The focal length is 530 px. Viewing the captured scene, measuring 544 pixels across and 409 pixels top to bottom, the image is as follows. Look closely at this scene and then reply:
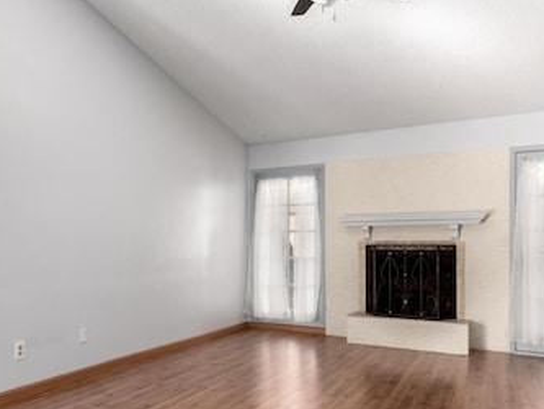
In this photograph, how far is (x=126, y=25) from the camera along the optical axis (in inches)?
195

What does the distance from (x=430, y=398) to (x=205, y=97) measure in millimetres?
3930

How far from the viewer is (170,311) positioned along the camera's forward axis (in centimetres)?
566

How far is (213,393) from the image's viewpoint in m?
4.20

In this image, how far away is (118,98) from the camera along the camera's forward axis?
5.00 metres

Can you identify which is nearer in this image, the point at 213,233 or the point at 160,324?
the point at 160,324

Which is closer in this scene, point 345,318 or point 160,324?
point 160,324

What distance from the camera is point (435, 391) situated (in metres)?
4.53

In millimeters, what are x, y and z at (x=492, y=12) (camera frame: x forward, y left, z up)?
(4375, -1644, 1463)

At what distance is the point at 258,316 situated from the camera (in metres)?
7.33

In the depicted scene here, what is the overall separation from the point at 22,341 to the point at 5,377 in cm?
28

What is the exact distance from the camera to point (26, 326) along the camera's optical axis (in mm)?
3875

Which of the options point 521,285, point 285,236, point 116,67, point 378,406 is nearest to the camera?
point 378,406

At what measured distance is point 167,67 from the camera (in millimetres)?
5651

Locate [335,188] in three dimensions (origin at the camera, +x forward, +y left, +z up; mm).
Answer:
(7013, -779, 197)

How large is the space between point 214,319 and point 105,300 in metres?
2.10

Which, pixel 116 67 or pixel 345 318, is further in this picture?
pixel 345 318

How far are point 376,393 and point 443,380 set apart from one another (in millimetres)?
821

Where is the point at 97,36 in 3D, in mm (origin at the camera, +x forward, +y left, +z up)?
(4761, 1635, 1563)

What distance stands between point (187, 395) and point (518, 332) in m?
3.80

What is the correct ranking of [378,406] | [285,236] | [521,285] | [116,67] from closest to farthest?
[378,406] < [116,67] < [521,285] < [285,236]

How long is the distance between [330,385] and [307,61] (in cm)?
299

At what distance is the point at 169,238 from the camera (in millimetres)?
5682
